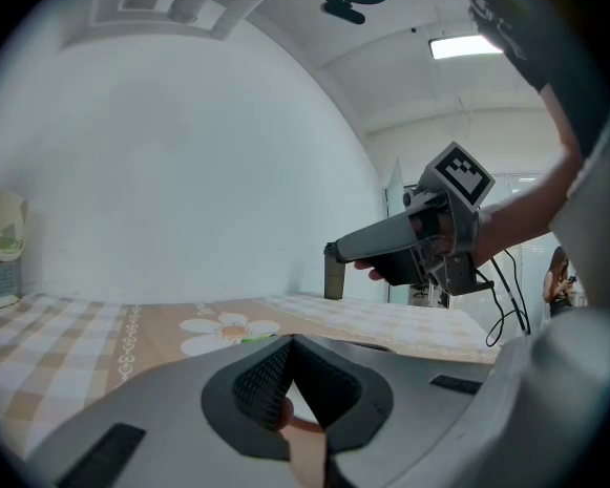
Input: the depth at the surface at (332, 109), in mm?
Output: Approx. 1155 millimeters.
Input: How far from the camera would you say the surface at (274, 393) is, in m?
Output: Approx. 0.070 meters.
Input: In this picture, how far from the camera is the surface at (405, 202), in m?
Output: Approx. 0.193 meters.
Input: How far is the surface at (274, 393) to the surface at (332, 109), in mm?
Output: Approx. 1683 millimeters.
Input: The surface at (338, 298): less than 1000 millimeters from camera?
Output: Yes.
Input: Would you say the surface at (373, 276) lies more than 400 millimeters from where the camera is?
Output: No.
